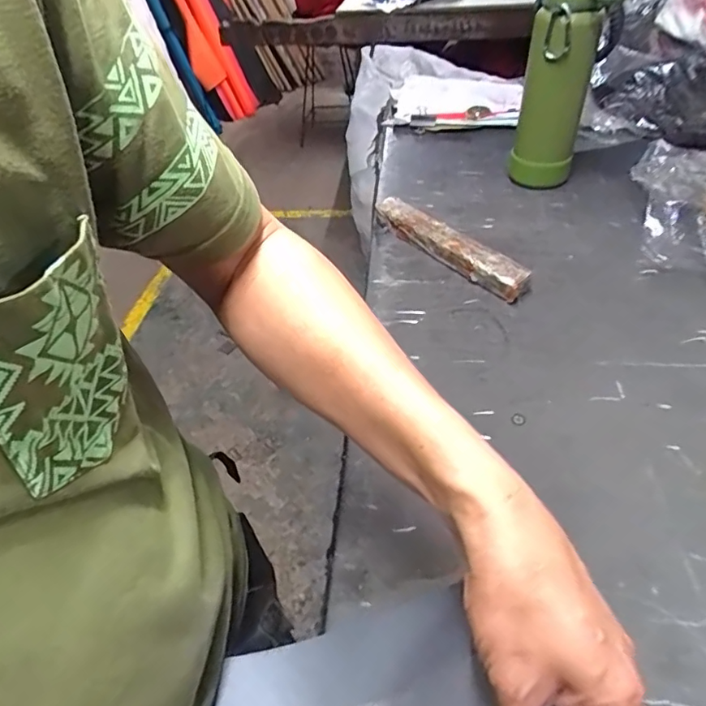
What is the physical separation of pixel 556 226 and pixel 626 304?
22.4cm

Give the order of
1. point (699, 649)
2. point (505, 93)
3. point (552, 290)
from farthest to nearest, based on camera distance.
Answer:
point (505, 93)
point (552, 290)
point (699, 649)

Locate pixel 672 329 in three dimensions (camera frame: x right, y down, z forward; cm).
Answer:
(34.0, -2.5, 54.8)

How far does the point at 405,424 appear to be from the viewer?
10.78 inches

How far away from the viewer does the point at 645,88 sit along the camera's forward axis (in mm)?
944

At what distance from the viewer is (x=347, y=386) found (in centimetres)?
29.8

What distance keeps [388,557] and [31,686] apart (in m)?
0.247

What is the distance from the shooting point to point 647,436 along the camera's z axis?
0.479 metres

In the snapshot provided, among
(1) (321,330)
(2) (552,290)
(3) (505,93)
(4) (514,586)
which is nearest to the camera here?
(4) (514,586)

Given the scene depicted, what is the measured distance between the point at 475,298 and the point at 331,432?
103.1 centimetres

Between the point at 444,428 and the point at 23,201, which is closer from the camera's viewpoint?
the point at 23,201

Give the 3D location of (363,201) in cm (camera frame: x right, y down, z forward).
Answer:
(3.2, -43.6, 148.1)

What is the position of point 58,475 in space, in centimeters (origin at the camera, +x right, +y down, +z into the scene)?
(-12.6, 5.2, 22.1)

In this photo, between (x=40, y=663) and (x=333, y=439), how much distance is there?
1391 mm

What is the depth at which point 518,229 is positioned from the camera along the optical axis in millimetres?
779

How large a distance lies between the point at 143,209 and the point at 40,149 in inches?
2.81

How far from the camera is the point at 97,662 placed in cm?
22.8

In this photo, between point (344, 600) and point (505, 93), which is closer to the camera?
point (344, 600)

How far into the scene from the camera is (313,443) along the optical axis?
1629 mm

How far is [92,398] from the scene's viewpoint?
246 mm

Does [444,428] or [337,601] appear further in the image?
[337,601]

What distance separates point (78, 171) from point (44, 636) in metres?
0.193

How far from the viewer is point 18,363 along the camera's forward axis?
18.6cm
